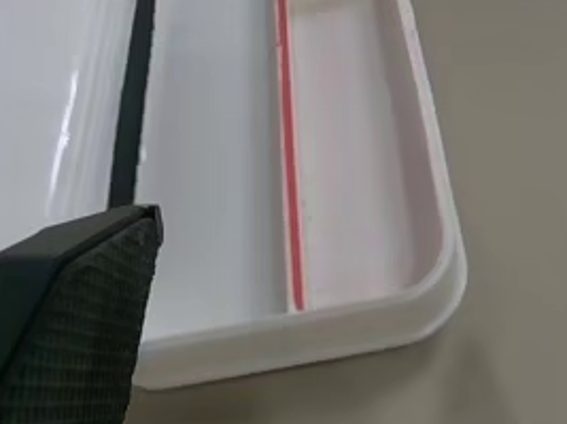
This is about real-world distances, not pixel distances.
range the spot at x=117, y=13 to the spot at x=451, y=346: 16 cm
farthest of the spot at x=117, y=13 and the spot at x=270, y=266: The spot at x=117, y=13
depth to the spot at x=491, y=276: 20 cm
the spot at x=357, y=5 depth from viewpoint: 27 cm
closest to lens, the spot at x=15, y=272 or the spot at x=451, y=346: The spot at x=15, y=272
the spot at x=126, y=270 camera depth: 10 cm
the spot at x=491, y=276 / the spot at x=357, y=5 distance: 11 cm
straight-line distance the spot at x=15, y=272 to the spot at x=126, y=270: 2 cm
